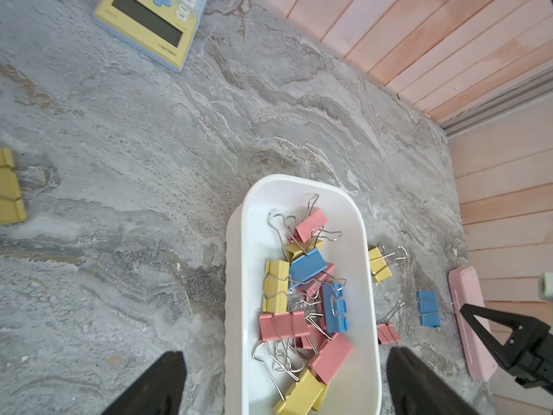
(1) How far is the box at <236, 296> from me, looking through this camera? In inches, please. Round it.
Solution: Approx. 8 in.
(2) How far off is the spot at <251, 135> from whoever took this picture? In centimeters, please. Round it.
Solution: Approx. 31 cm.
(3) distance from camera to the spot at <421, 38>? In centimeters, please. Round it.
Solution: Approx. 46 cm.
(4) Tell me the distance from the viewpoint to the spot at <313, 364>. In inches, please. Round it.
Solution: Approx. 10 in.
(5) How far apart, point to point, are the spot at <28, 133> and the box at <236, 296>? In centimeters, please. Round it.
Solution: Approx. 20 cm.
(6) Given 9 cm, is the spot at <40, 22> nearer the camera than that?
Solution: No.
